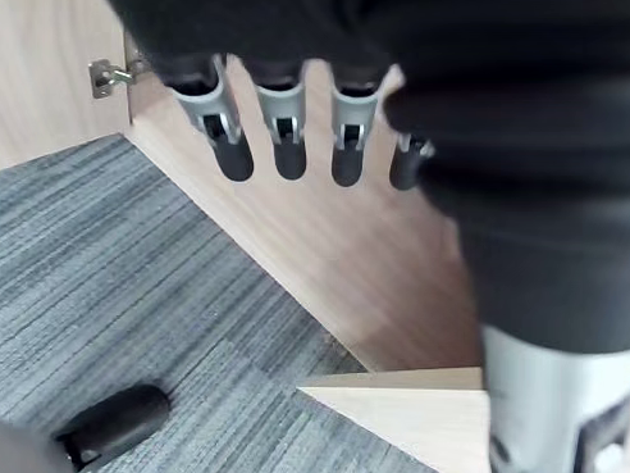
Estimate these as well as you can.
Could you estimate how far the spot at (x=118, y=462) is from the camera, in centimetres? 49.4 cm
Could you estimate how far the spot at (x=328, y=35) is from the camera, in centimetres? 5.6 cm
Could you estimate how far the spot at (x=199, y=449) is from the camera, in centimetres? 52.6 cm
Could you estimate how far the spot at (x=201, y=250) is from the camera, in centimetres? 61.2 cm
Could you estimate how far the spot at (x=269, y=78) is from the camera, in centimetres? 11.3 cm
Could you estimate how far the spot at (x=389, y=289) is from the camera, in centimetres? 61.7 cm
